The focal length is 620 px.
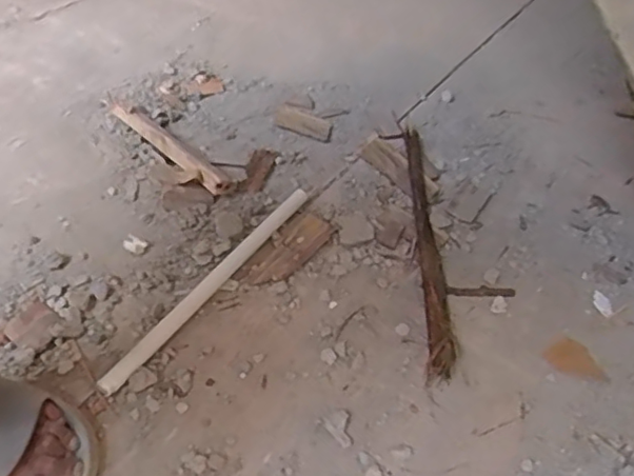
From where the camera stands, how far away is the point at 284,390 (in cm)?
65.5

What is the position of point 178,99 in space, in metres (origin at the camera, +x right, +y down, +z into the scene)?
(-0.225, -0.225, 1.008)

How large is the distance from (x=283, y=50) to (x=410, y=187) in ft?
1.418

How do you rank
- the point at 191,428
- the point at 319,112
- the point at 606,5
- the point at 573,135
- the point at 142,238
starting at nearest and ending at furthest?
the point at 606,5 < the point at 191,428 < the point at 142,238 < the point at 573,135 < the point at 319,112

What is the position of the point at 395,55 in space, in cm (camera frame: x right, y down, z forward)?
(13.8, -32.2, 109.4)

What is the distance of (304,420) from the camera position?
62.8cm

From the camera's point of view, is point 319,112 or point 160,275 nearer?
point 160,275

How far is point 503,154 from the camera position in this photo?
0.926 metres

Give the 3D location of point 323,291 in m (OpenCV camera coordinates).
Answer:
(0.008, 0.063, 0.740)

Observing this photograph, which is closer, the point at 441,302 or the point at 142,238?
the point at 441,302

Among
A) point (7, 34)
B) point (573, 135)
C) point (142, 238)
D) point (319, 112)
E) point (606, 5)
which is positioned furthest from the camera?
point (7, 34)

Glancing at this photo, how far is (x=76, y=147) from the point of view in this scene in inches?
36.72

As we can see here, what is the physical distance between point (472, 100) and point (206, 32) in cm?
51.2

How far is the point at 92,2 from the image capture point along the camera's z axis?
124.1 cm

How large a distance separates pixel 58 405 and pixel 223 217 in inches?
12.39

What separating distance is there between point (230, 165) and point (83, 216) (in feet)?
0.692

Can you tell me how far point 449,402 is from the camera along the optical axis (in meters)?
0.642

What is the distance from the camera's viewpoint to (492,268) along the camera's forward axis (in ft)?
2.512

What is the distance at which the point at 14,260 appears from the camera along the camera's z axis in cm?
77.1

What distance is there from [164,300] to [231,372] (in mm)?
130

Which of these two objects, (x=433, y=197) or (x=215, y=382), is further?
(x=433, y=197)

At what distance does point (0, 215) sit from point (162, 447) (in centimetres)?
42.1

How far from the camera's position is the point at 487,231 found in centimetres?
80.8
